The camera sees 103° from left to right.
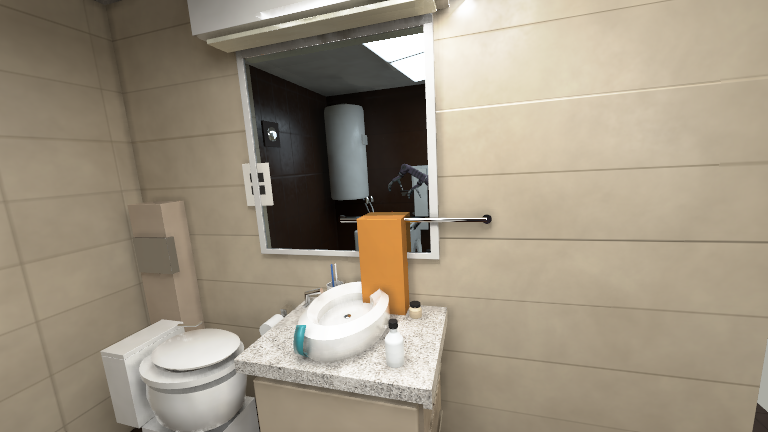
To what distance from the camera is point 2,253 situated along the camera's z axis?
1.424 m

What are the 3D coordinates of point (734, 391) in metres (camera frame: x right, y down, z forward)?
(1.451, 0.727, 1.273)

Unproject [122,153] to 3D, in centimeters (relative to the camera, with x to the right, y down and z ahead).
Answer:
(-162.6, -38.9, 191.1)

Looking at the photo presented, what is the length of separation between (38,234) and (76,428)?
108.1 centimetres

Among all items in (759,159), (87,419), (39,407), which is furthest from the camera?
(87,419)

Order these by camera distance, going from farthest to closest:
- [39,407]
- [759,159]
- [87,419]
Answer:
1. [87,419]
2. [39,407]
3. [759,159]

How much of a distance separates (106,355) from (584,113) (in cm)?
245.4

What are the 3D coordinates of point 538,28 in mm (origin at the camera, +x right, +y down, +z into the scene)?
(624, -757, 1241)

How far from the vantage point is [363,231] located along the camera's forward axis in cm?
148.5

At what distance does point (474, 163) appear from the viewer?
1401 millimetres

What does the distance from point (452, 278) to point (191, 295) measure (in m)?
1.650

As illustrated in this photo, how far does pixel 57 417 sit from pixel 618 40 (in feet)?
10.343

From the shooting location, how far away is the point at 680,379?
1321mm

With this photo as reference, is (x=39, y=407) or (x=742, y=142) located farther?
(x=39, y=407)

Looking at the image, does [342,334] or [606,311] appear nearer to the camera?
[342,334]

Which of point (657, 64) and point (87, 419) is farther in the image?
point (87, 419)

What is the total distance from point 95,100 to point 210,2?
1010mm

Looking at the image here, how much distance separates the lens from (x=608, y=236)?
130.2 centimetres

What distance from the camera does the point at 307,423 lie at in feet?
4.067

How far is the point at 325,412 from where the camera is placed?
3.948 feet

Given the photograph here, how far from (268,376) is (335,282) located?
60.0 cm

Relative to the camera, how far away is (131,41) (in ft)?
5.974

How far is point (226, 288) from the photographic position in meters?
1.953
